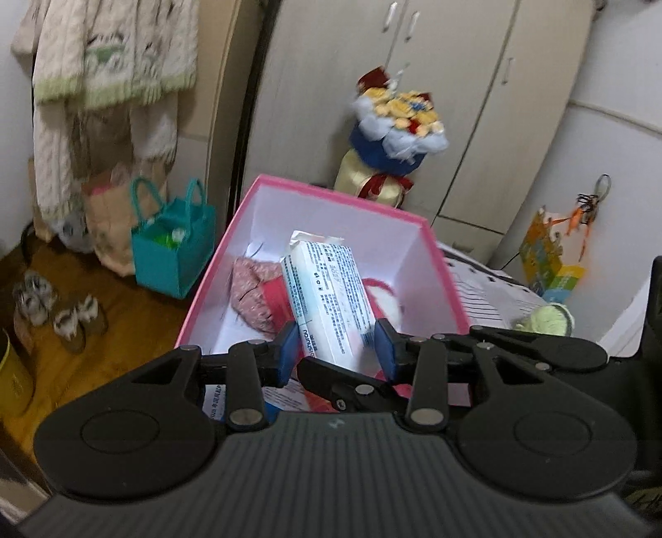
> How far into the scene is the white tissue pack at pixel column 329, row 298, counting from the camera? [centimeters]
15.8
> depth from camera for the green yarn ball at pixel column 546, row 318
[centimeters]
36.2
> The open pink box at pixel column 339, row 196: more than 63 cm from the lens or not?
no
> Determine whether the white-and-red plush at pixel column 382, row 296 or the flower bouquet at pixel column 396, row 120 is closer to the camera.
white-and-red plush
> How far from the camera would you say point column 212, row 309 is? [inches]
9.1
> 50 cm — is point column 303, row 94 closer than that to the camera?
no
